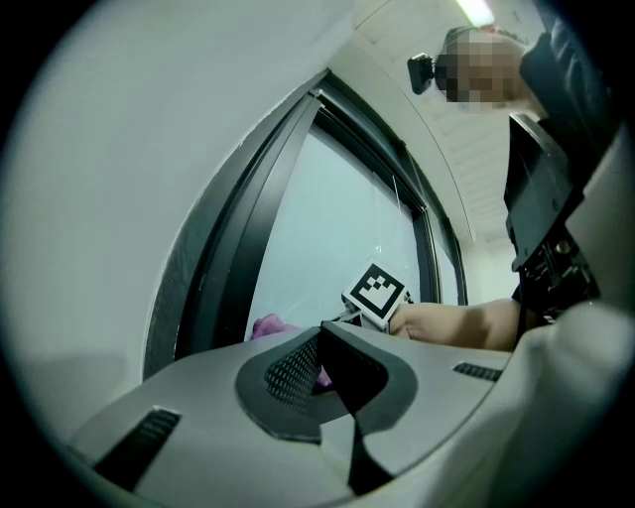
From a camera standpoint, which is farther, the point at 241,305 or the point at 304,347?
the point at 241,305

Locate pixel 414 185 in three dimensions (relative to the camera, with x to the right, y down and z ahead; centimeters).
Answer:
(50.1, -36.2, 67.0)

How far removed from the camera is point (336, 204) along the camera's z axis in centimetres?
42.0

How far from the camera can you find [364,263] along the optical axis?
0.434 meters

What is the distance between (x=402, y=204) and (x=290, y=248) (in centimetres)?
74.3

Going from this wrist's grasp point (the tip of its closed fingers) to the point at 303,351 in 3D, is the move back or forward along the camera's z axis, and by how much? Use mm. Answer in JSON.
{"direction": "back", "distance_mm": 28}

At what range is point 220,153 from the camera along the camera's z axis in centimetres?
17.9

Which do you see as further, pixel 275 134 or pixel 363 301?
pixel 275 134

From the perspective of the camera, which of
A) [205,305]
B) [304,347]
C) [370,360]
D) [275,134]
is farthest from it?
[275,134]

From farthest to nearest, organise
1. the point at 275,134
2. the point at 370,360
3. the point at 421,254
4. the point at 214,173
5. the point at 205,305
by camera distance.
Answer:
the point at 421,254 → the point at 275,134 → the point at 214,173 → the point at 205,305 → the point at 370,360

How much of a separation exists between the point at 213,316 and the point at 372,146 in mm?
716

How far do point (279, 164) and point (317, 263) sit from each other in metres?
0.217

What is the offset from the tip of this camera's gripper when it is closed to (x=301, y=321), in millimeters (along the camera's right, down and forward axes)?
(-43, 81, 167)

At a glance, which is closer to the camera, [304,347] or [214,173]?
[304,347]

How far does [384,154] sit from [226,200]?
64.8 cm

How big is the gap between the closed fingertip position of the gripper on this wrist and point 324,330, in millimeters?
13

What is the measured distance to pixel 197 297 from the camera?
0.468ft

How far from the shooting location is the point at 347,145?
0.519 m

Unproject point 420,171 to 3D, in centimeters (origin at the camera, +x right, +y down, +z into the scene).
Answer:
(112.6, -92.1, 135.6)

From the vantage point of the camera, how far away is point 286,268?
0.944 feet

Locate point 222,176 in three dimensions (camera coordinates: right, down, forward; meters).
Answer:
(-0.129, -0.104, 0.167)

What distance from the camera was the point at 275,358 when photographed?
0.063m

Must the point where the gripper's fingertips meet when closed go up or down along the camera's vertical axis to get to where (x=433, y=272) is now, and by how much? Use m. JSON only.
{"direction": "down", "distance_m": 0.041}

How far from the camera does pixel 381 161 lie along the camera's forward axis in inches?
21.98

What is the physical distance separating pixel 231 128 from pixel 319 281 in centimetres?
34.9

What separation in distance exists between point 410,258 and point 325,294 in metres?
0.544

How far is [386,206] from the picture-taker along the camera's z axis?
2.026ft
